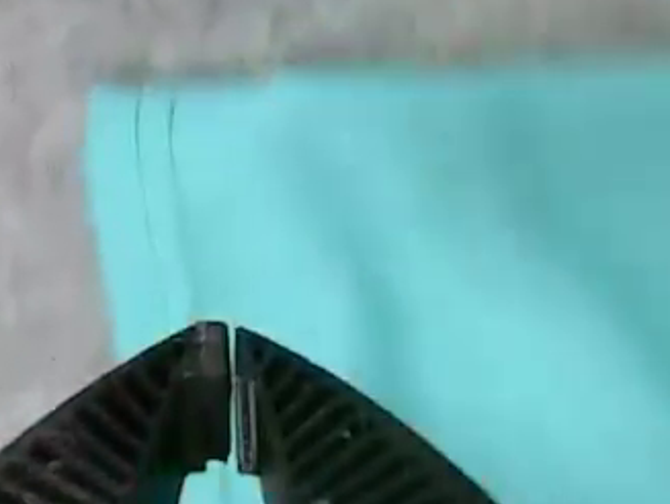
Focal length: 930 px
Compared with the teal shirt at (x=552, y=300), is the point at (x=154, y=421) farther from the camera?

No.

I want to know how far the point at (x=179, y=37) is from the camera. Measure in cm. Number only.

18.2

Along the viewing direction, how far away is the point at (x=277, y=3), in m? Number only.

0.181

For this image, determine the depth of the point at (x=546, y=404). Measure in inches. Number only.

7.9

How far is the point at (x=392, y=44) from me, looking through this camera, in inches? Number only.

7.2

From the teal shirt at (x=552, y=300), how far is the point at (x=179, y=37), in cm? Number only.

9.2

